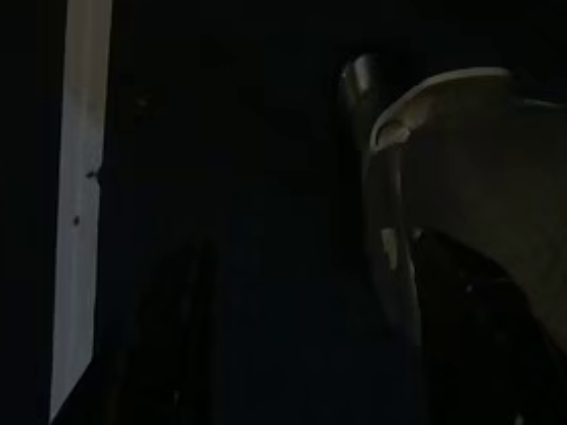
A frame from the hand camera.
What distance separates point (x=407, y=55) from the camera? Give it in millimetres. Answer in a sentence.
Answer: The range from the camera to point (x=407, y=55) is 617 millimetres.
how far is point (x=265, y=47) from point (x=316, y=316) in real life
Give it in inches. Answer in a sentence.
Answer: Between point (x=316, y=316) and point (x=265, y=47), the distance is 8.5 inches.
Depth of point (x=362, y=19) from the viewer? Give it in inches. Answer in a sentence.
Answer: Relative to the camera, point (x=362, y=19) sits at a depth of 24.0 inches.
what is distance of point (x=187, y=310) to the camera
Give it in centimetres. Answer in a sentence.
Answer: From the lens, point (x=187, y=310) is about 8.9 centimetres away.
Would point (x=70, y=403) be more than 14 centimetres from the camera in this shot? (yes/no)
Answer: No
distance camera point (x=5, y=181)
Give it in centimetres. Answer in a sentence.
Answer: The camera is separated from point (x=5, y=181) by 61.6 centimetres.
